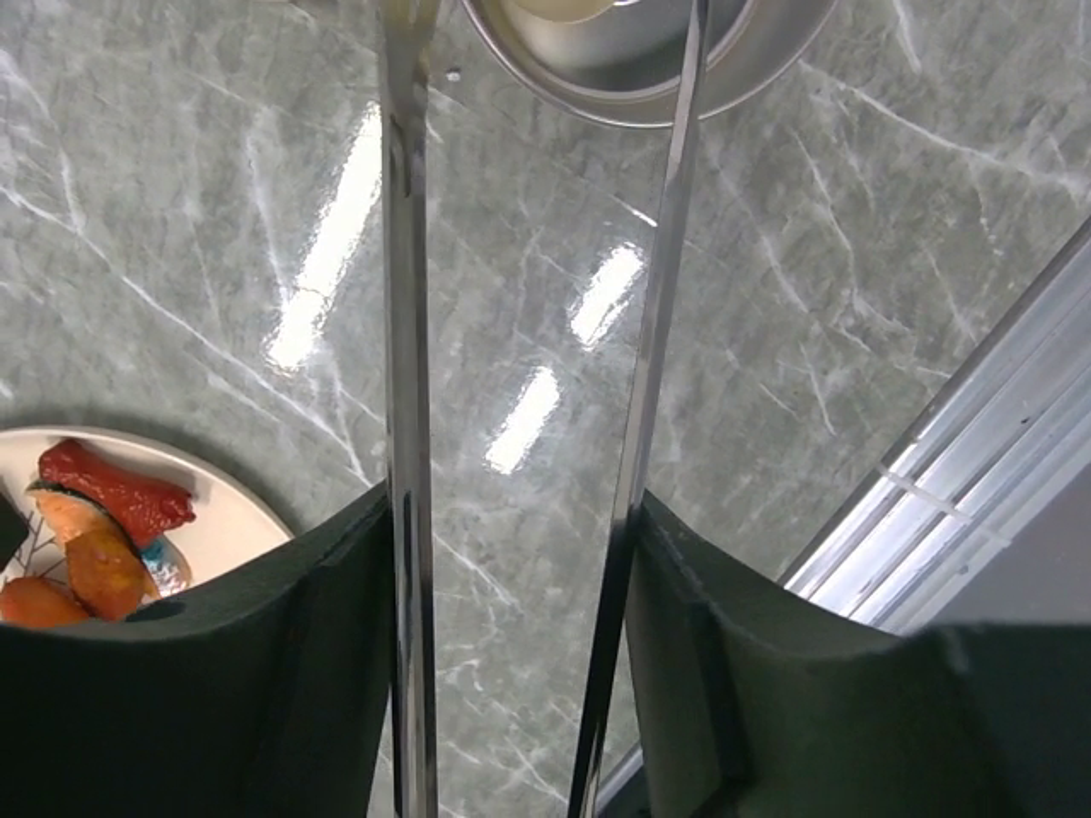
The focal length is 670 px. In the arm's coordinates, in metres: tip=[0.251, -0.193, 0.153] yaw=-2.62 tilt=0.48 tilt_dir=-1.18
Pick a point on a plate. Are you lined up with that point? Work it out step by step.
Plate: pixel (232, 529)
Spot straight below the gripper: (509, 320)
Offset right in the image ≈ -0.130 m
Offset up in the image ≈ -0.096 m
Image right, in the arm's axes = (cos(yaw), sin(yaw)) = (cos(-2.62), sin(-2.62)) = (-0.867, -0.498)
Image up, in the arm's axes = (-sin(yaw), cos(yaw)) = (0.498, -0.867)
Move = offset right * image right + offset up * image up = -0.130 * (-0.867, -0.498) + (-0.096) * (0.498, -0.867) = (0.065, 0.148) m
Target = tip + move = (0.251, -0.193) + (0.065, 0.148) = (0.316, -0.045) m
Length of the move = sqrt(0.065^2 + 0.148^2) = 0.162 m
Lined up (within 0.02 m)? 0.162 >= 0.02, so no
